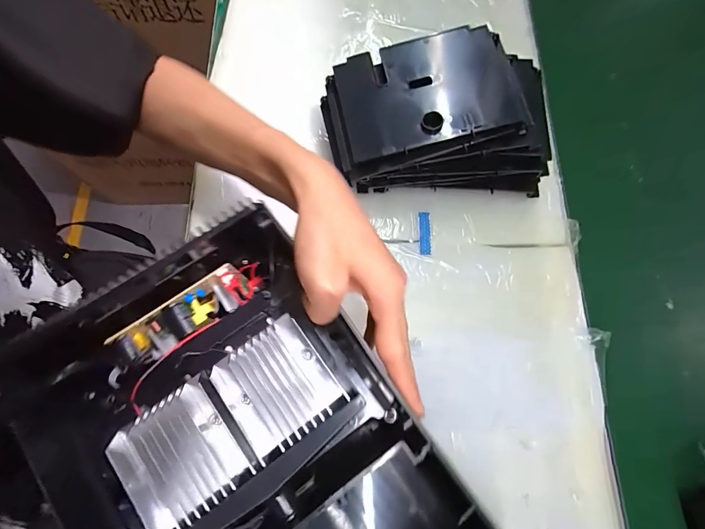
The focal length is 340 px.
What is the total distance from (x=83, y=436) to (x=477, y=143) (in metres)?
0.388

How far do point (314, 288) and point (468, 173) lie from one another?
0.241 m

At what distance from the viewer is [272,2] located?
0.649 meters

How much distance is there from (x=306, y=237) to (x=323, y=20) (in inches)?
19.01

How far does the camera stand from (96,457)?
0.733 feet

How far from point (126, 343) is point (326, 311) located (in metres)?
0.153

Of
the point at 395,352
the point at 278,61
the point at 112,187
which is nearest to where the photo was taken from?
the point at 395,352

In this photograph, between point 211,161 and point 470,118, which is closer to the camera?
point 211,161

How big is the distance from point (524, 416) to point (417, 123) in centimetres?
30.3

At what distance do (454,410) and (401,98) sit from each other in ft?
1.022

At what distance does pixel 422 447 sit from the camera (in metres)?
0.203

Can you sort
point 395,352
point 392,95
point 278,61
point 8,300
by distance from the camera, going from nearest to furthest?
point 395,352, point 8,300, point 392,95, point 278,61

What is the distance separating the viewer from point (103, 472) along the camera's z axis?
8.71 inches

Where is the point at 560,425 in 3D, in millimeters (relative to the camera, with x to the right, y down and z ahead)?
(201, 156, 329)

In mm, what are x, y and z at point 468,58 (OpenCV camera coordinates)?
(120, -212, 349)

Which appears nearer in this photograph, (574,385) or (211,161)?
(211,161)

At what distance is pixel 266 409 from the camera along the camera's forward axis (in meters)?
0.245

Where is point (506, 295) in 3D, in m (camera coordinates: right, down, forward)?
(0.168, 0.034, 0.371)

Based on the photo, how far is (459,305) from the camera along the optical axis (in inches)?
14.33

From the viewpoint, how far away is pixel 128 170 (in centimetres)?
96.4

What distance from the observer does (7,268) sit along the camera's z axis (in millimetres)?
229

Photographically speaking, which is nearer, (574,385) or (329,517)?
(329,517)

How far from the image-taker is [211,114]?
0.835 feet
